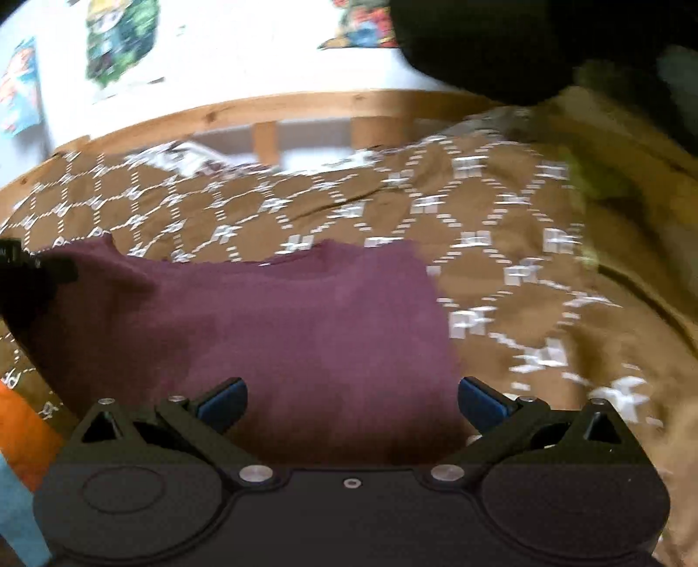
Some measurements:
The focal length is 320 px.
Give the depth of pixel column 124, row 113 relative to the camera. 53.7 cm
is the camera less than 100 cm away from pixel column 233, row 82 yep
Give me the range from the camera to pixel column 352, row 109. 51.2 cm
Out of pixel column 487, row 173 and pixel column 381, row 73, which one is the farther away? pixel column 381, row 73
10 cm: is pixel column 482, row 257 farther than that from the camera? yep
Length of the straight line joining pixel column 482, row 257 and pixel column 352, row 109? 38.8 cm
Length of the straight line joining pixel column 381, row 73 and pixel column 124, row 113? 59.9 cm
